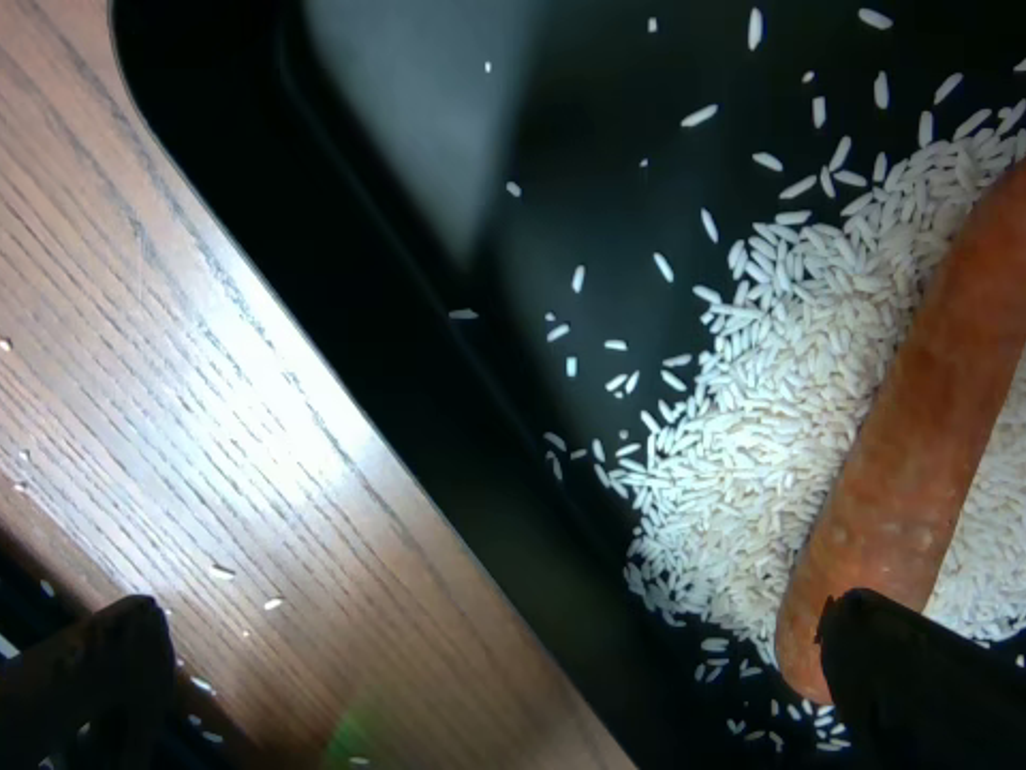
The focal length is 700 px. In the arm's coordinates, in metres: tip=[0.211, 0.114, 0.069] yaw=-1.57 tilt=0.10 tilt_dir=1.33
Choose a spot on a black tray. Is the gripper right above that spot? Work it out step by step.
Black tray: at (336, 170)
Where the gripper would land: (521, 386)
Error right in the picture: about -0.041 m
Error up in the picture: about 0.050 m
Picture right, in the arm's axes = (cos(yaw), sin(yaw)) = (cos(-1.57), sin(-1.57)) = (0.001, -1.000)
Picture up, in the arm's axes = (-sin(yaw), cos(yaw)) = (1.000, 0.001)
Move = error right * picture right + error up * picture up = -0.041 * (0.001, -1.000) + 0.050 * (1.000, 0.001) = (0.050, 0.041) m
Goal = tip + move = (0.211, 0.114) + (0.050, 0.041) = (0.261, 0.155) m
Distance to move = sqrt(0.050^2 + 0.041^2) = 0.065 m
Lined up (within 0.02 m)? 0.065 >= 0.02, so no
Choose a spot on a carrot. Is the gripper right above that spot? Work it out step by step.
Carrot: at (892, 512)
Where the gripper would land: (521, 386)
Error right in the picture: about 0.081 m
Error up in the picture: about -0.014 m
Picture right, in the arm's axes = (cos(yaw), sin(yaw)) = (cos(-1.57), sin(-1.57)) = (0.001, -1.000)
Picture up, in the arm's axes = (-sin(yaw), cos(yaw)) = (1.000, 0.001)
Move = error right * picture right + error up * picture up = 0.081 * (0.001, -1.000) + (-0.014) * (1.000, 0.001) = (-0.014, -0.081) m
Goal = tip + move = (0.211, 0.114) + (-0.014, -0.081) = (0.197, 0.033) m
Distance to move = sqrt((-0.014)^2 + (-0.081)^2) = 0.082 m
Lined up (within 0.02 m)? 0.082 >= 0.02, so no
